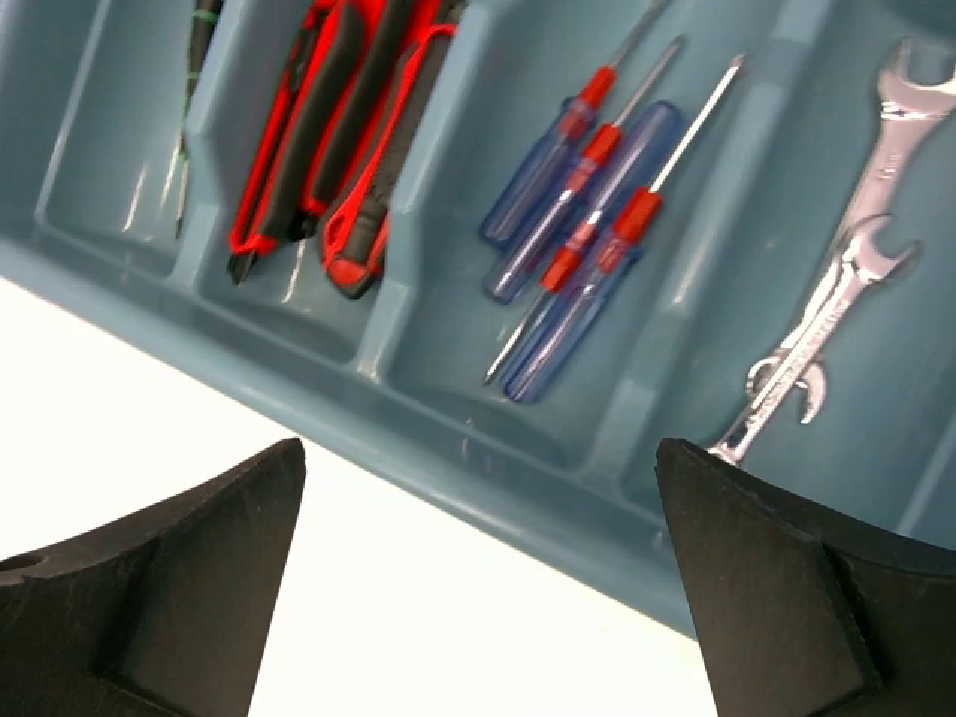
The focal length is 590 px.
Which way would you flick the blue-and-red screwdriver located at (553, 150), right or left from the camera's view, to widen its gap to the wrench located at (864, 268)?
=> Left.
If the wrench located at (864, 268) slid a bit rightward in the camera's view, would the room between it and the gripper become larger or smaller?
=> Larger.
